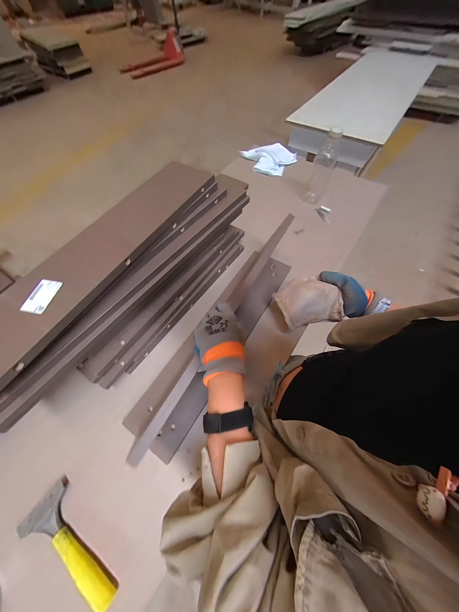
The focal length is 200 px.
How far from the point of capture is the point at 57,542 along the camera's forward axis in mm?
346

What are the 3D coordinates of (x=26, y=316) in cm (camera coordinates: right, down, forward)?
(-32.3, 1.7, 31.5)

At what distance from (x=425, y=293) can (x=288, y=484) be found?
2.236 m

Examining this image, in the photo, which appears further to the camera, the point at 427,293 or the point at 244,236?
the point at 427,293

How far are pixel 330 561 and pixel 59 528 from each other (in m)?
0.509

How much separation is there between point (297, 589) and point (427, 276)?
90.48 inches

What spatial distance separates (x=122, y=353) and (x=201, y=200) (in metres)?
0.408

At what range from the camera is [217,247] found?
58.0 centimetres

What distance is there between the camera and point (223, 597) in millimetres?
140

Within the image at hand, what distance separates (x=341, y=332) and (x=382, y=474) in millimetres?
320

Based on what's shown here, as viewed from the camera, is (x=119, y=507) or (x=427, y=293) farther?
(x=427, y=293)

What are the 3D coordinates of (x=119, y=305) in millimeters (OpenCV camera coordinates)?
(-232, -1, 417)

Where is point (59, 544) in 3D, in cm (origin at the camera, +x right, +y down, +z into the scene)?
(-29.5, 41.5, 34.5)

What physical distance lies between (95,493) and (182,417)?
21.3 cm

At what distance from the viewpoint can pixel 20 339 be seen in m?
0.298

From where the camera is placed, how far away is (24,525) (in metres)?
0.372

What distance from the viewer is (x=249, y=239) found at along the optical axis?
72.5 centimetres

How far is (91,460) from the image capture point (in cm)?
42.4

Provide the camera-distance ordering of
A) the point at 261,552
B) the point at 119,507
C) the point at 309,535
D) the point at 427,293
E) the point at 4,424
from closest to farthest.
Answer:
the point at 309,535 → the point at 261,552 → the point at 4,424 → the point at 119,507 → the point at 427,293

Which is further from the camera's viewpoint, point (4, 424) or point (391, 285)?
point (391, 285)

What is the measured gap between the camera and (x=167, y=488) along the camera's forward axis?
1.295 ft

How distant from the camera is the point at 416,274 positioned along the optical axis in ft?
5.634

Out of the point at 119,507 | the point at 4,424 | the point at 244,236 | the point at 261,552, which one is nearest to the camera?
the point at 261,552
